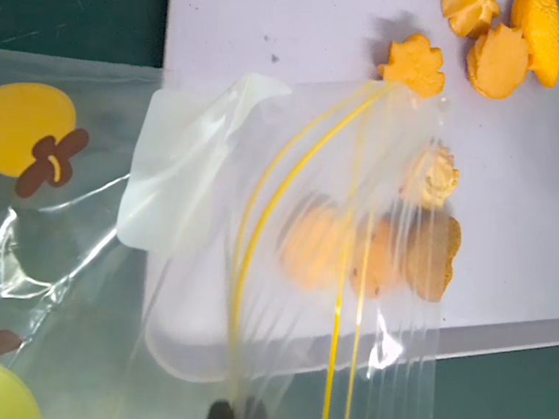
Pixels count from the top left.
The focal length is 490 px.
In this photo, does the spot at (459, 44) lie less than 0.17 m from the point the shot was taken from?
No
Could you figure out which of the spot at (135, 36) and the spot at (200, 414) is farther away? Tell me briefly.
The spot at (200, 414), I'd say.
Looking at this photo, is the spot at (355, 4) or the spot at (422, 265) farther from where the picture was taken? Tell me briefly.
The spot at (422, 265), I'd say.
